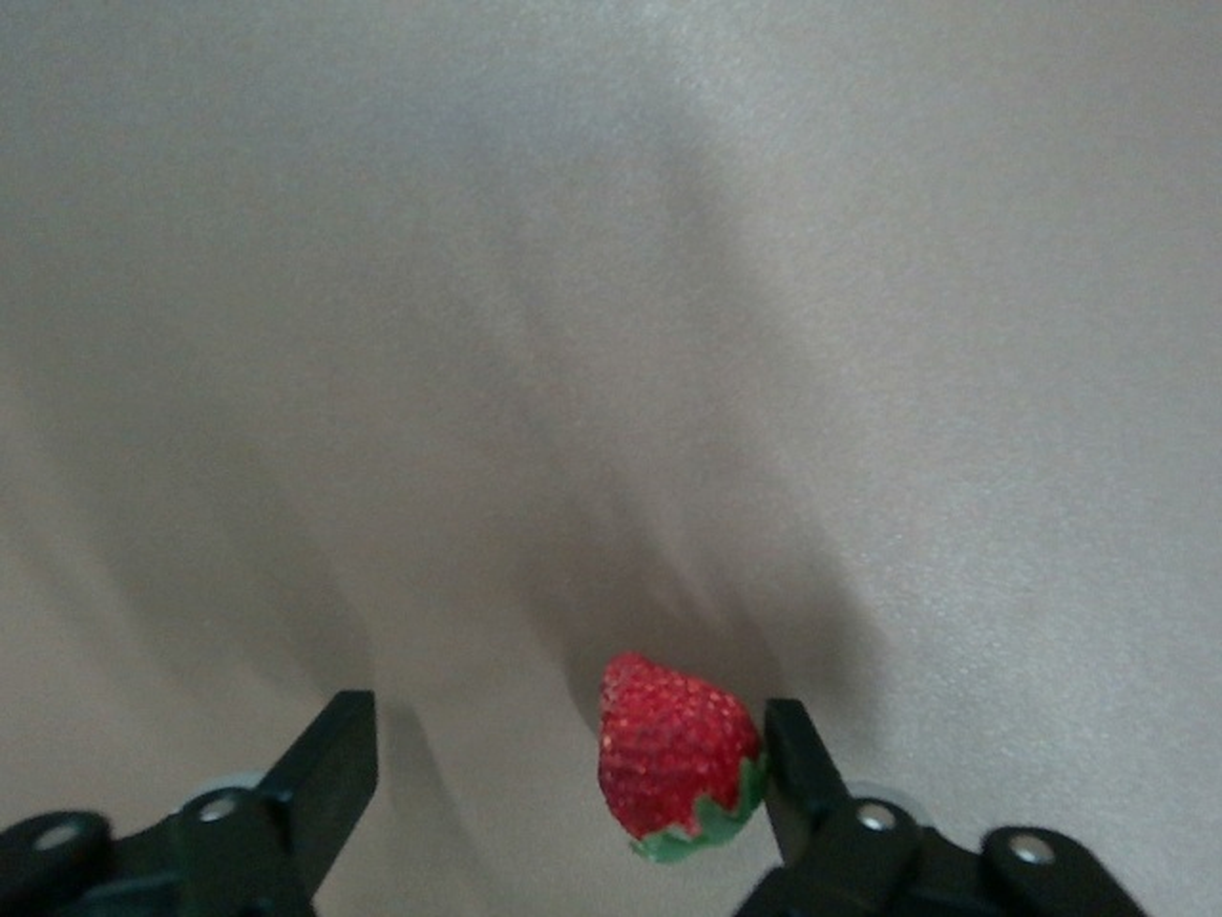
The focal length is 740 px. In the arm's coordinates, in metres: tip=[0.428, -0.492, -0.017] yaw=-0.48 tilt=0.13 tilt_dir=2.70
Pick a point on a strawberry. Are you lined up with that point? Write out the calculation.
Strawberry: at (680, 749)
Going straight down, the gripper lands at: (570, 746)
Gap right in the picture ≈ 0.026 m
Gap up in the picture ≈ 0.017 m
Picture right, in the arm's axes = (cos(yaw), sin(yaw)) = (cos(-0.48), sin(-0.48)) = (0.887, -0.462)
Picture up, in the arm's axes = (-sin(yaw), cos(yaw)) = (0.462, 0.887)
Move = gap right × picture right + gap up × picture up = 0.026 × (0.887, -0.462) + 0.017 × (0.462, 0.887) = (0.031, 0.003) m
New position = tip + move = (0.428, -0.492) + (0.031, 0.003) = (0.459, -0.489) m
Distance to move = √(0.031² + 0.003²) = 0.031 m
Lined up (within 0.02 m)? 0.031 ≥ 0.02, so no
